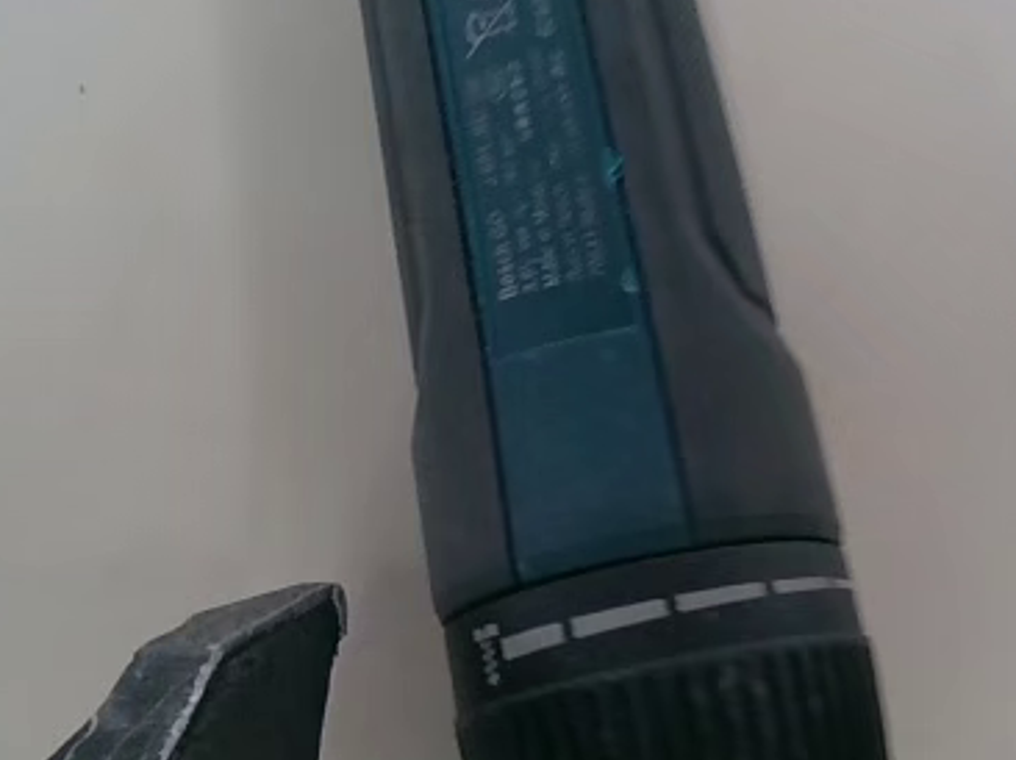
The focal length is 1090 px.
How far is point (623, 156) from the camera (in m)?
0.095
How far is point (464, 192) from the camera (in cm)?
9.8
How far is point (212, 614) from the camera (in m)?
0.095
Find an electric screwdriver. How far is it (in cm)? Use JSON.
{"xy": [675, 758], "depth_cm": 8.6}
